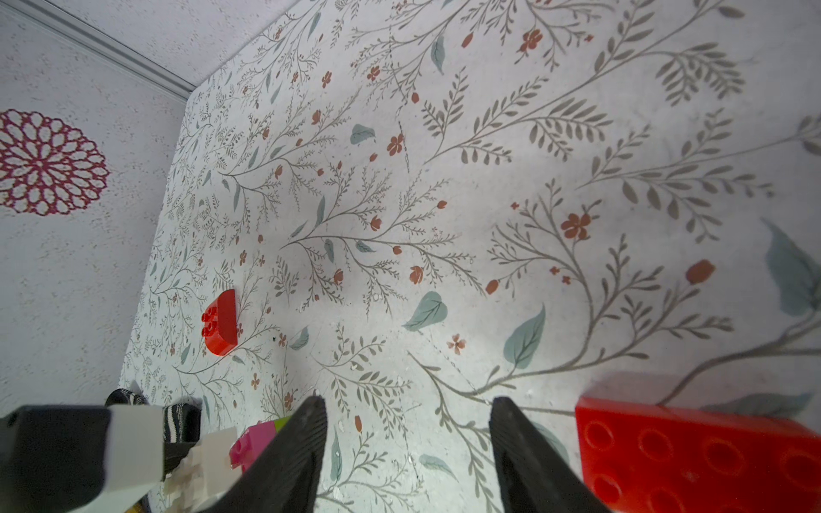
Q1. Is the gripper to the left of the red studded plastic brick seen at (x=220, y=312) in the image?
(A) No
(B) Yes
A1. (A)

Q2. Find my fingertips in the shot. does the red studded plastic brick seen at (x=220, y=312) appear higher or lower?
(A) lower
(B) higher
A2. (B)

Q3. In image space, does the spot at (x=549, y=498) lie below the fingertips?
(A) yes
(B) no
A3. (A)

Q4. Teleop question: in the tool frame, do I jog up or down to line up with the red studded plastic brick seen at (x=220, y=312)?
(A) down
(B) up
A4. (A)

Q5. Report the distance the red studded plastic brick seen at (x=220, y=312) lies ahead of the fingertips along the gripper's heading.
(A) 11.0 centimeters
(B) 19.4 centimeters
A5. (B)

